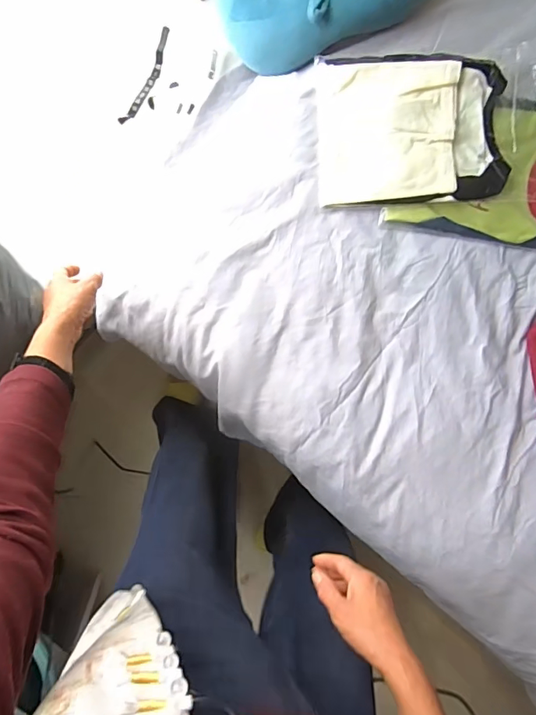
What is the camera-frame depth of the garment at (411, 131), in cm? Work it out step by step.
Edges: (317, 166), (508, 166)
Physical size parallel to the image plane ≈ 27.2 cm
Apparent size = 508 − 317 = 191 px
Focal length ≈ 450 px
Depth = focal length × physical size ÷ apparent size = 450 × 27.2 ÷ 191 = 64.1 cm
